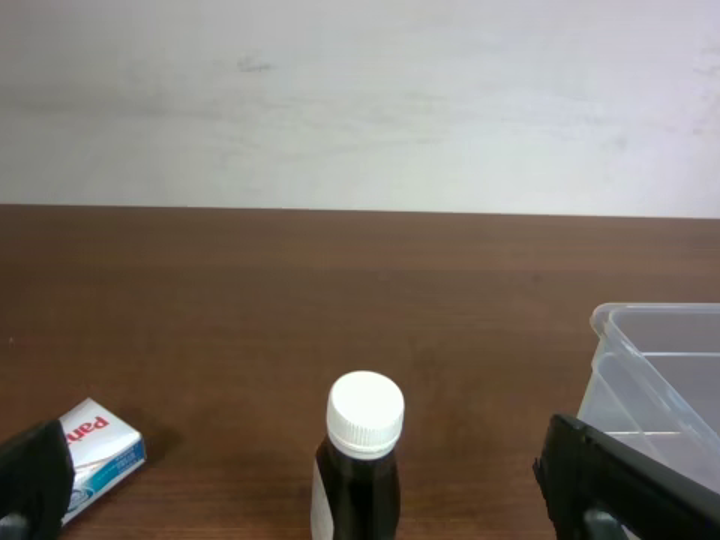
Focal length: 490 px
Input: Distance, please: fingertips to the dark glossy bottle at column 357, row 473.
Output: 4.2 inches
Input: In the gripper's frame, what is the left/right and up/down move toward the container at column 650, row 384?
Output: right by 6.2 inches and down by 2.9 inches
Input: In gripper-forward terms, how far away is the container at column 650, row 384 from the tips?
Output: 4.2 inches
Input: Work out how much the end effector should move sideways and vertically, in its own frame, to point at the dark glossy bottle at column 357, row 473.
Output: right by 0.7 inches and down by 3.2 inches
